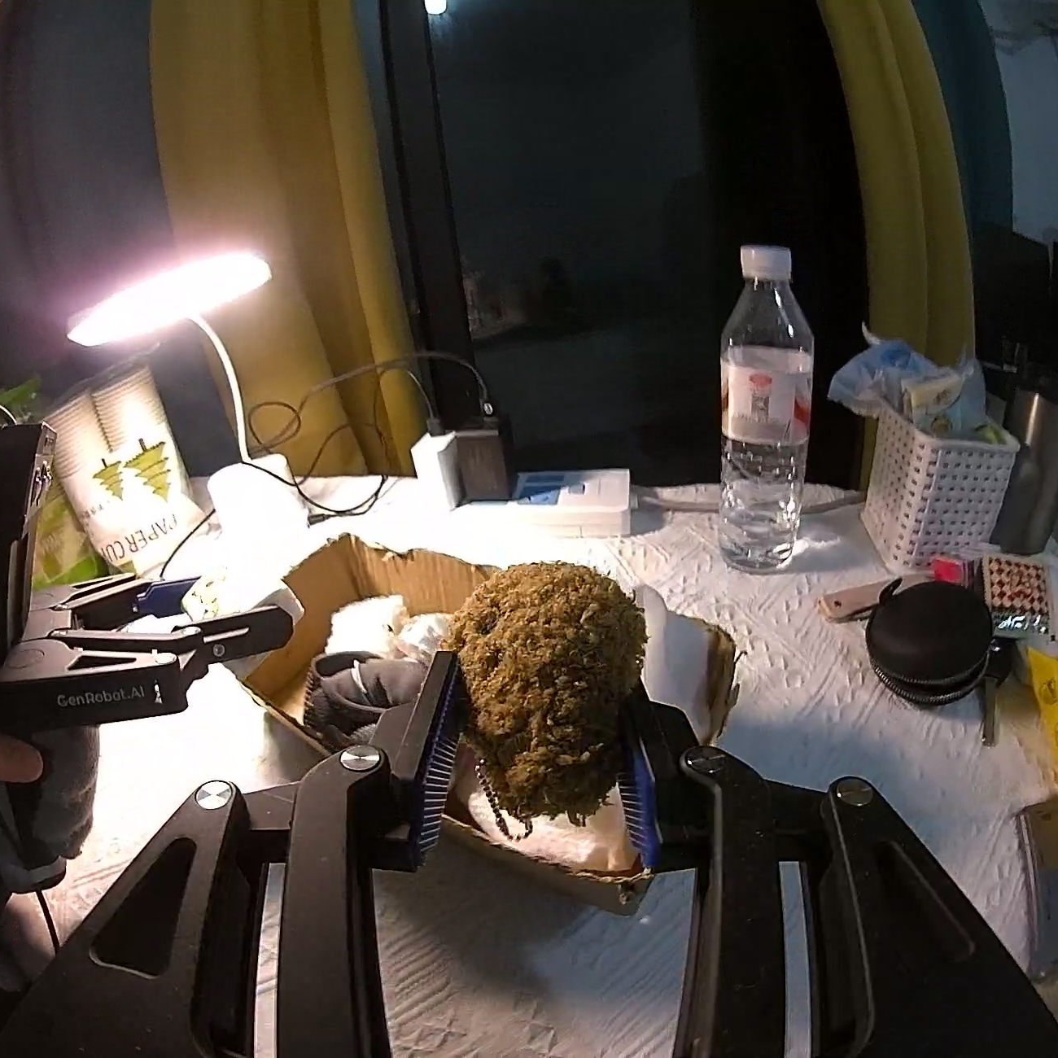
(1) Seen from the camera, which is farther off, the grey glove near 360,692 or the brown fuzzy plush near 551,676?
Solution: The grey glove is deeper.
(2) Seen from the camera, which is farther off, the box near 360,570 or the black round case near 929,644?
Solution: The box is deeper.
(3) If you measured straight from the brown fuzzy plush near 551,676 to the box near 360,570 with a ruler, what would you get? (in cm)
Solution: They're about 26.5 cm apart.
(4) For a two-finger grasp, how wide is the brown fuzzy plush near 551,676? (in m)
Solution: Close to 0.039 m.
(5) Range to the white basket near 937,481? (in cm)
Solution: Close to 25.9 cm.
